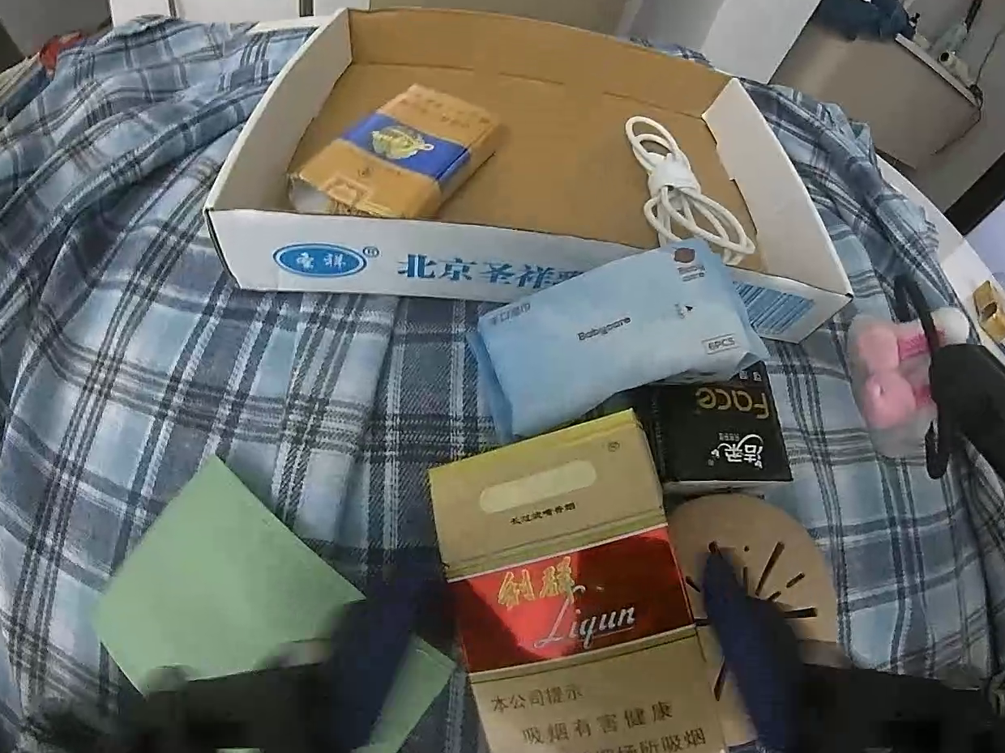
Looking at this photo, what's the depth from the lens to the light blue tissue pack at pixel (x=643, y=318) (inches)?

Estimated at 5.3 inches.

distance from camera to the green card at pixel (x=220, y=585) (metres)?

The depth is 0.103 metres.

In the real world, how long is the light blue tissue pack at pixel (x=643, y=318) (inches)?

3.2 inches, roughly.

